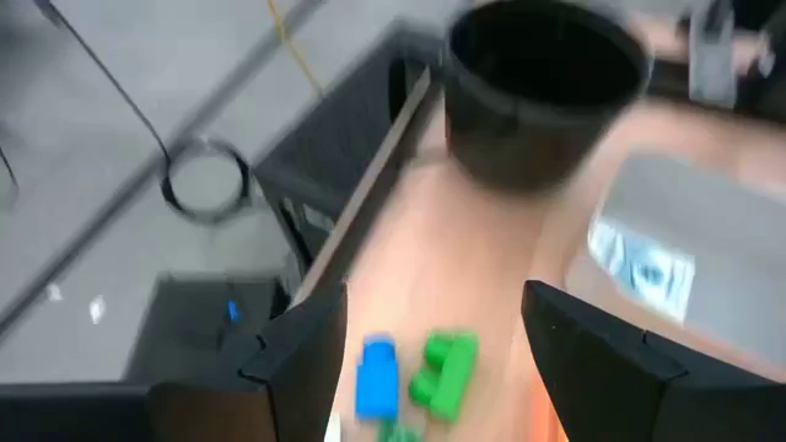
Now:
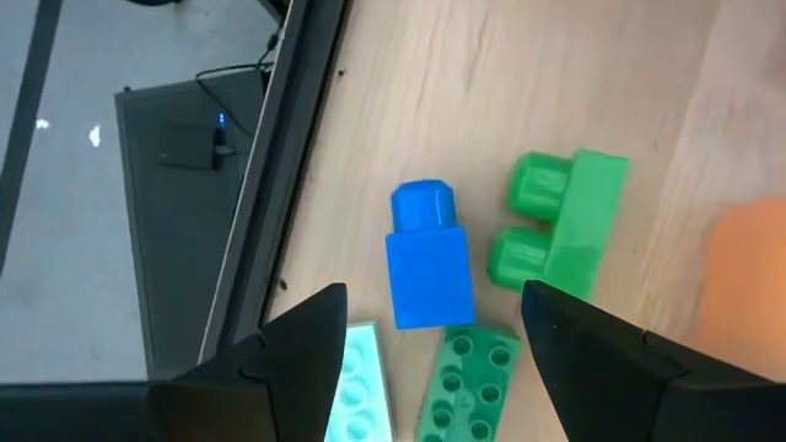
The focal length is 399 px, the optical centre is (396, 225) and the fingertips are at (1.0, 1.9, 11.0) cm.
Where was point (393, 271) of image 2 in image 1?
[358, 383]
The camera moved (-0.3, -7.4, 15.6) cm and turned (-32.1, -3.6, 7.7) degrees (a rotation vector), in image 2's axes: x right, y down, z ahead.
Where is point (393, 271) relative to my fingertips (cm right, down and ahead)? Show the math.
Match in image 1: (358, 383)
Lens distortion: small
Without the rotation = (358, 383) rotated by (32.1, 3.6, -7.7) degrees = (391, 153)
Parallax in y = 153 - 271 = -118 px
Pixels from centre = 153 - 225 = -72 px
Depth = (focal length × move down - pixels from centre × move ahead) / parallax = (399 × (-7.4) - (-72) × 15.6) / (-118) = (-2952.6 - (-1123.2)) / (-118) = -1829.4 / (-118) = 15.5 cm
Right of the camera = (x - centre x) × depth / focal length = (393 - 396) × 15.5 / 399 = -0.1 cm
Down from the camera = (y - centre y) × depth / focal length = (271 - 225) × 15.5 / 399 = 1.8 cm
Offset = (right, down, depth) - fingertips = (-0.1, 1.8, 15.5) - (1.0, 1.9, 11.0) = (-1.1, -0.1, 4.5) cm
If I closed now, would that point be between the fingertips? no
